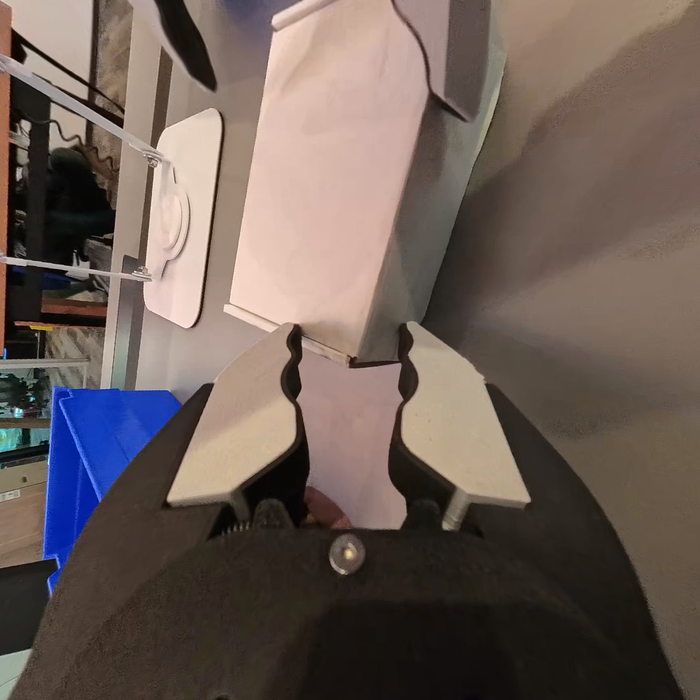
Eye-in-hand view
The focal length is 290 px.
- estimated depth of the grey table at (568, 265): 12.3 cm.
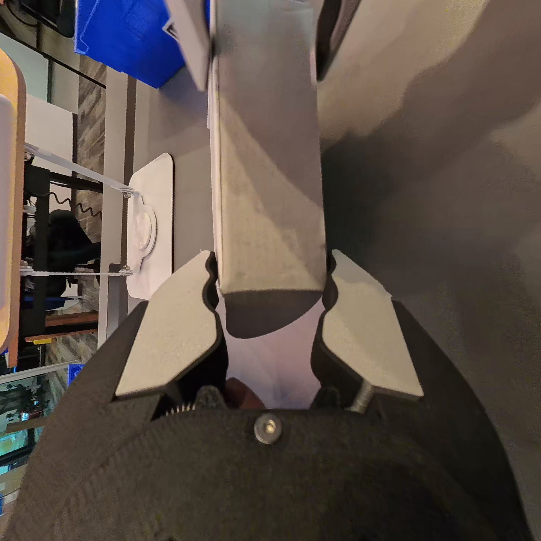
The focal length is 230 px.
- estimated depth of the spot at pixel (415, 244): 14.3 cm.
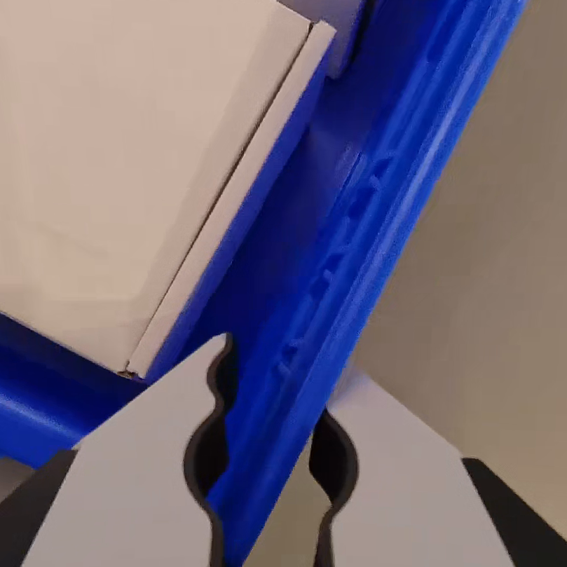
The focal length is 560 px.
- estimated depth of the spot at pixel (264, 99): 16.0 cm.
